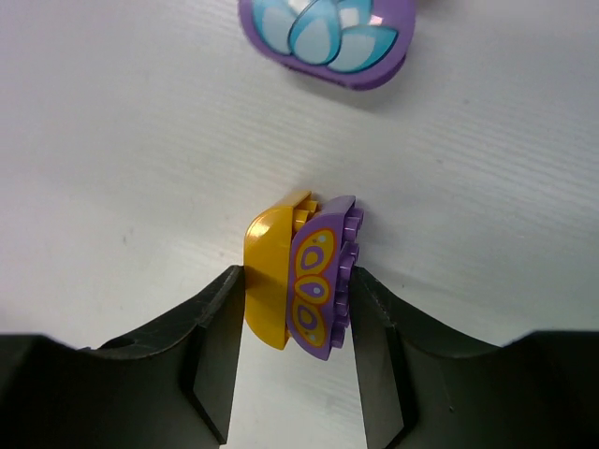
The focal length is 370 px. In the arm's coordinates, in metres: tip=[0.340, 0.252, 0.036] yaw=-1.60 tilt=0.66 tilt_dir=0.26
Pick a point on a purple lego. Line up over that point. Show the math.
Purple lego: at (350, 44)
Spot straight below the gripper: (296, 274)
Offset right in the picture: about 0.021 m
Offset up in the picture: about 0.085 m
Picture right, in the arm's axes = (cos(yaw), sin(yaw)) = (cos(-1.60), sin(-1.60)) = (-0.029, -1.000)
Picture up, in the arm's axes = (-sin(yaw), cos(yaw)) = (1.000, -0.029)
Move = offset right * picture right + offset up * picture up = 0.021 * (-0.029, -1.000) + 0.085 * (1.000, -0.029) = (0.084, -0.023) m
New position = tip + move = (0.340, 0.252) + (0.084, -0.023) = (0.424, 0.229) m
Distance to move = sqrt(0.084^2 + (-0.023)^2) = 0.087 m
Lined up to begin with (within 0.02 m)? 0.087 >= 0.02, so no
